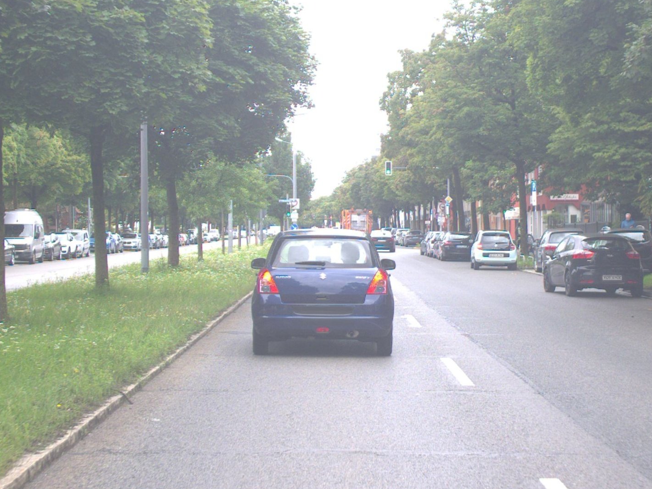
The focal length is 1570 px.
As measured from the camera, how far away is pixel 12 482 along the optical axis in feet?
28.6

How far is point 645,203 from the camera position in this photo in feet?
248

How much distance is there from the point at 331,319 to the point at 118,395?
5184 mm

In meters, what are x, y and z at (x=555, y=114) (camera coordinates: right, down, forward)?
(10.62, -6.00, 72.68)

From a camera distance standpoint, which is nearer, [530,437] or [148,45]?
[530,437]

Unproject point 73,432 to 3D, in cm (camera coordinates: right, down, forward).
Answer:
(-171, 126, 1066)

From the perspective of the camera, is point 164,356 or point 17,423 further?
point 164,356

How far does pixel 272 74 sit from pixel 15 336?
36.3 ft

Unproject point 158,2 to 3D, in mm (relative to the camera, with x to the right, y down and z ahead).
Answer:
(-2066, -2965, 19492)

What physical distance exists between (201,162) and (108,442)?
32621mm

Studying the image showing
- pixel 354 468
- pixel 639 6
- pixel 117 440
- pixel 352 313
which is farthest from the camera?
pixel 639 6

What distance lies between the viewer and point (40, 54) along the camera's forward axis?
18.6m

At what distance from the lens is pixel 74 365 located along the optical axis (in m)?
14.4

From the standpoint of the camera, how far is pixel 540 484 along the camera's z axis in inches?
373

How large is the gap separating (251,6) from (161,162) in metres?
18.1

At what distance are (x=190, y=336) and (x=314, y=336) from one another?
1.87 metres

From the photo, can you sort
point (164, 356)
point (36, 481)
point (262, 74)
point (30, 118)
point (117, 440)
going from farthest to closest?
point (262, 74), point (30, 118), point (164, 356), point (117, 440), point (36, 481)

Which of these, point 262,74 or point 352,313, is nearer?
point 352,313

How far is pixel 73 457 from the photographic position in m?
10.2

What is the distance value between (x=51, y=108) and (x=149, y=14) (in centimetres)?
164

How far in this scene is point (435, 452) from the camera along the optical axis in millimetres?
10676

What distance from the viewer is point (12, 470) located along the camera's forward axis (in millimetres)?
8915

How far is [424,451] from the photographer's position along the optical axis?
10706 millimetres
